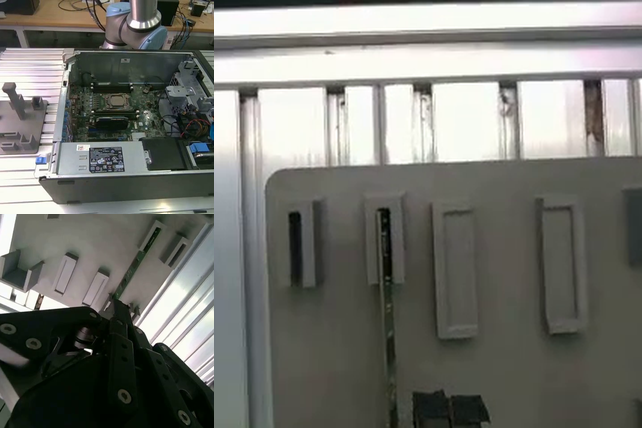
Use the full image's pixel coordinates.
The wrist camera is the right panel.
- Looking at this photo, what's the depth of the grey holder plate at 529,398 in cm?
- 27.0 cm
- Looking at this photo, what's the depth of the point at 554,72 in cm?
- 27.8 cm
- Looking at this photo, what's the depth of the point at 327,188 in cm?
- 26.3 cm
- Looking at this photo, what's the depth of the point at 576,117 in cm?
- 27.8 cm
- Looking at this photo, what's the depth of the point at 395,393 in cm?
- 26.5 cm
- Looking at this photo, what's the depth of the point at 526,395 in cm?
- 27.0 cm
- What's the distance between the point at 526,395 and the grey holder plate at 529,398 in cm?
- 0.2 cm
